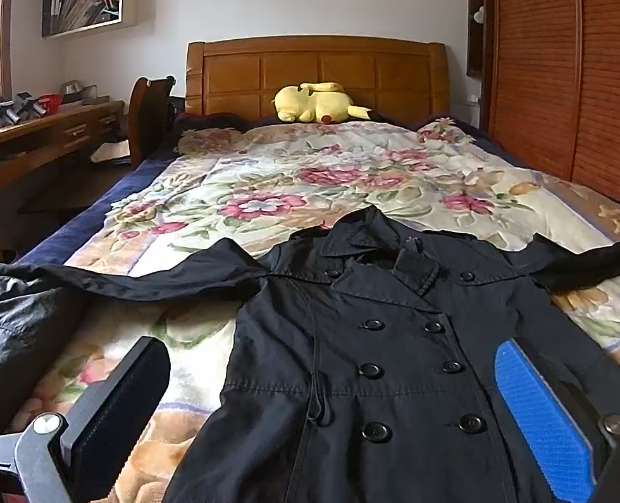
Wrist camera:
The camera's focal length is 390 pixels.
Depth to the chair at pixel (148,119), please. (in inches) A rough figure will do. Somewhere near 56 inches.
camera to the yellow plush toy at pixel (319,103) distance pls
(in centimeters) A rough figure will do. 178 centimeters from the camera.
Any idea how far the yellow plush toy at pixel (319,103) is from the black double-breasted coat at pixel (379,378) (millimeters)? The distance is about 1622 millimeters.
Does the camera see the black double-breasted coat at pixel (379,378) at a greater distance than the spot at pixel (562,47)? No
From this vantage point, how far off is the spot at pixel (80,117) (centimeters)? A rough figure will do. Estimated at 156 centimeters.
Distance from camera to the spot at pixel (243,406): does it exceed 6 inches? Yes
